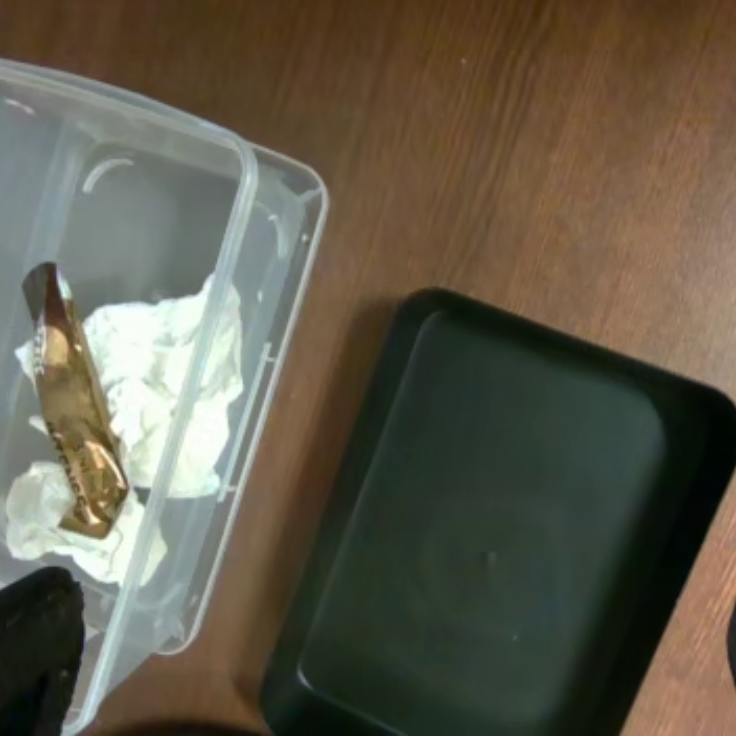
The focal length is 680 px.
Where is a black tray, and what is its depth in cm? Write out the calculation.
Position in the image: (540, 461)
Edges: (331, 501), (665, 624)
Apparent span = sqrt((665 - 331)^2 + (624 - 501)^2) = 356 px
Physical span: about 19.9 cm
Distance = focal length * physical span / apparent span = 680 * 19.9 / 356 = 38.0 cm
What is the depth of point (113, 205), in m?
0.439
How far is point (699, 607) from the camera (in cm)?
37.2
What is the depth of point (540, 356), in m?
0.380
